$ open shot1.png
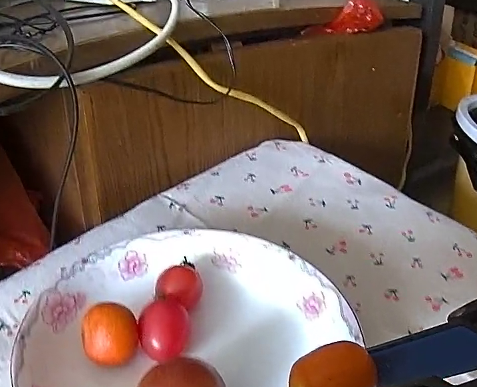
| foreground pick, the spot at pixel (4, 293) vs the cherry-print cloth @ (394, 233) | The spot at pixel (4, 293) |
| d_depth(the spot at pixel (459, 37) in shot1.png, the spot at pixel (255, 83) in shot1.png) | 754 millimetres |
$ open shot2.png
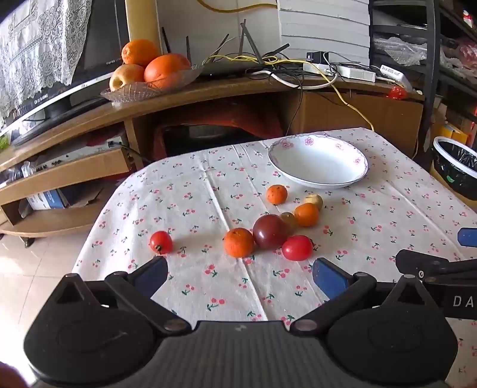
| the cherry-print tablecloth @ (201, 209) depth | 329 millimetres |
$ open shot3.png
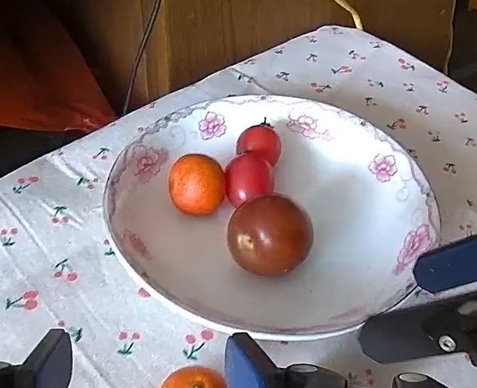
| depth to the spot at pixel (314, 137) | 331 millimetres |
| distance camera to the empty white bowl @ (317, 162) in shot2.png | 401 millimetres |
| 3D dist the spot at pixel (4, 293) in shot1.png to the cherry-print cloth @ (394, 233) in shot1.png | 287 millimetres |
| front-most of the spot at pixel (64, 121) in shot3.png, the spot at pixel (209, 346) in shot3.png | The spot at pixel (209, 346) in shot3.png |
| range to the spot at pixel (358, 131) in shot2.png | 495 millimetres |
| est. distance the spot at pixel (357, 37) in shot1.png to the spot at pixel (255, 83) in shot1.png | 146 millimetres |
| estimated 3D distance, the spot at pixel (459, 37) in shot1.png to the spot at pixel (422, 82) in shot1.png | 699 millimetres |
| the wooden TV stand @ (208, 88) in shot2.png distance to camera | 405 millimetres |
